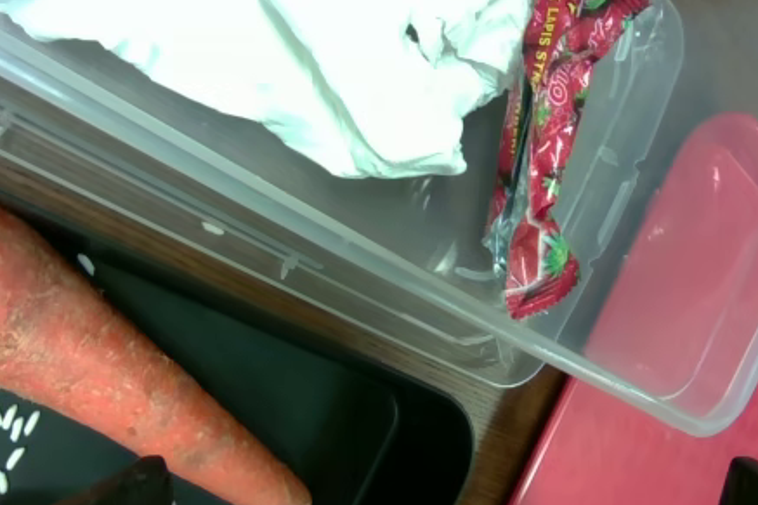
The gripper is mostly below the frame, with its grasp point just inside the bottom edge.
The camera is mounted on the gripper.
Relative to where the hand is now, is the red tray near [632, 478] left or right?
Right.
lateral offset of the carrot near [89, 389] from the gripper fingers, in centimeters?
9.0 centimetres left.
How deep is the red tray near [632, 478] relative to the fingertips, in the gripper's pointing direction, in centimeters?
15.6 centimetres.
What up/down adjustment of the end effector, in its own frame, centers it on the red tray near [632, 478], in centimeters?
15.4 centimetres down.
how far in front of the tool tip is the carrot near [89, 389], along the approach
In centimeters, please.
4.4 centimetres.
